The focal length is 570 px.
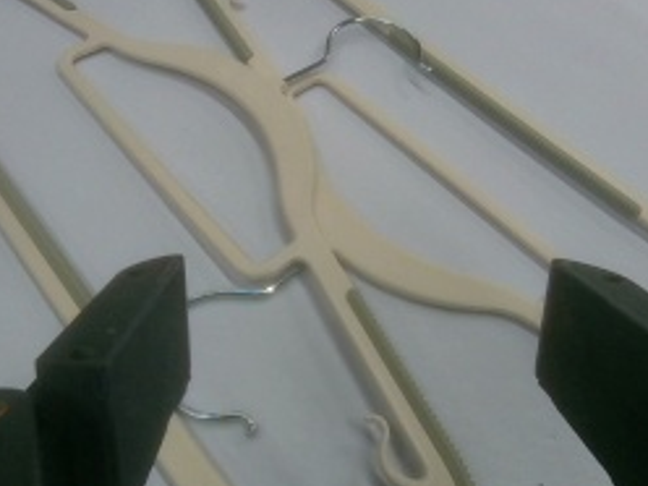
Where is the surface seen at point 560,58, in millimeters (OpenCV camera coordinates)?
(126, -98, 307)

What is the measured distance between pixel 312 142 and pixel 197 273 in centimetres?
7.9

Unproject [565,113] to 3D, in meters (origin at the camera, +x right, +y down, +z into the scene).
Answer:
(0.119, -0.064, 0.283)

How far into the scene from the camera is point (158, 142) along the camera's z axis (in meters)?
0.24

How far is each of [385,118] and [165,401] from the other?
199 millimetres

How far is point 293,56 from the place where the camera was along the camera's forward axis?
281 millimetres

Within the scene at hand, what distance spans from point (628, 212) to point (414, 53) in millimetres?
127

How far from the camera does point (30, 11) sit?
27.4cm

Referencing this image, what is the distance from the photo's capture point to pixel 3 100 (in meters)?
0.24

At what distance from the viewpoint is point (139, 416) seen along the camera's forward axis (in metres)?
0.08

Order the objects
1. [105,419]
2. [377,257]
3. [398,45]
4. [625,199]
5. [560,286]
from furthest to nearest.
[398,45] > [625,199] > [377,257] > [560,286] > [105,419]

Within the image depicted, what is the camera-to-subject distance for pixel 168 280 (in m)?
0.09

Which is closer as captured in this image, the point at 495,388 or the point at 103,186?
the point at 495,388

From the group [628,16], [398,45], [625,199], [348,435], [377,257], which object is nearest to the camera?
[348,435]

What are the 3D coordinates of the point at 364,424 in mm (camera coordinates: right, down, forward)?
(13, 60, 185)

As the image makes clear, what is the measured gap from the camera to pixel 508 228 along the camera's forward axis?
237 mm

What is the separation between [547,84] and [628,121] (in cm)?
4.3

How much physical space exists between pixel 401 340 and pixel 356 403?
0.03 meters

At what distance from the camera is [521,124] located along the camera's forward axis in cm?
26.7

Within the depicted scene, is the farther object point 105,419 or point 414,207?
point 414,207

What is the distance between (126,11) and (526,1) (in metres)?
0.22

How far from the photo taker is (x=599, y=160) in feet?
0.88

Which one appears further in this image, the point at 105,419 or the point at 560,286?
the point at 560,286
